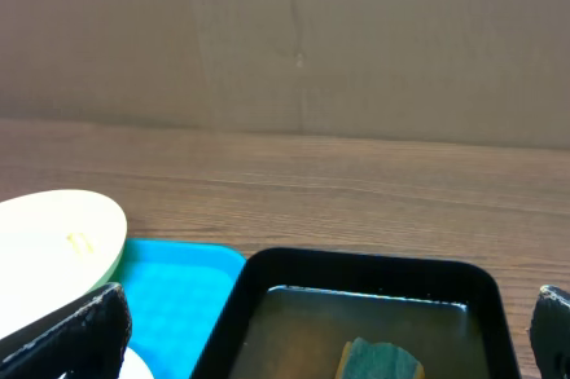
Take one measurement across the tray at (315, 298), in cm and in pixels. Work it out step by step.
True size ≈ 18.8 cm
Edges: (219, 318), (504, 318)
Size in pixels = 504 - 219 = 285 px
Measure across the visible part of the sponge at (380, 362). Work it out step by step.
True size ≈ 4.8 cm
Edges: (340, 362), (419, 362)
Size in pixels = 419 - 340 = 79 px
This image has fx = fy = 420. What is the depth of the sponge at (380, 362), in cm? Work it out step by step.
Distance = focal length × true size / size in pixels = 420 × 4.8 / 79 = 25.5 cm
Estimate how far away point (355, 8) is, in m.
0.560
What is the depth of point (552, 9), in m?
0.514
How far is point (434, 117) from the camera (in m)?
0.609
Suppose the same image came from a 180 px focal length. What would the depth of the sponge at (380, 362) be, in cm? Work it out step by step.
Distance = focal length × true size / size in pixels = 180 × 4.8 / 79 = 10.9 cm
